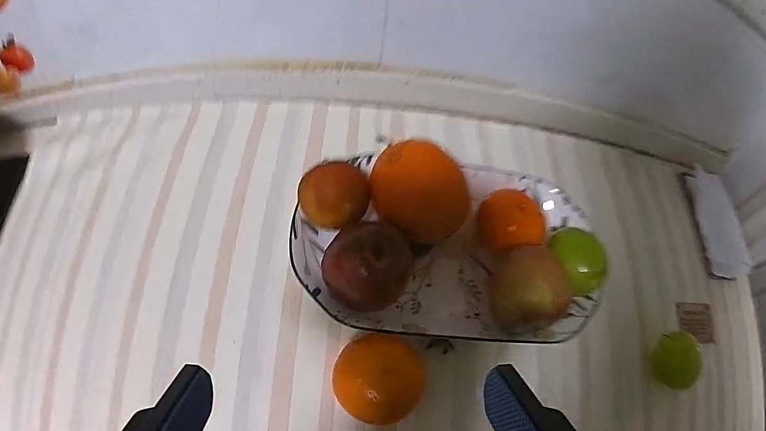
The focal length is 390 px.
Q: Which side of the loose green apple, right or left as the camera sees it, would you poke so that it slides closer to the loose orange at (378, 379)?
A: right
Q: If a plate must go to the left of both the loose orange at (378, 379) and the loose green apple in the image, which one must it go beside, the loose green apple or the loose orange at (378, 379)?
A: the loose orange
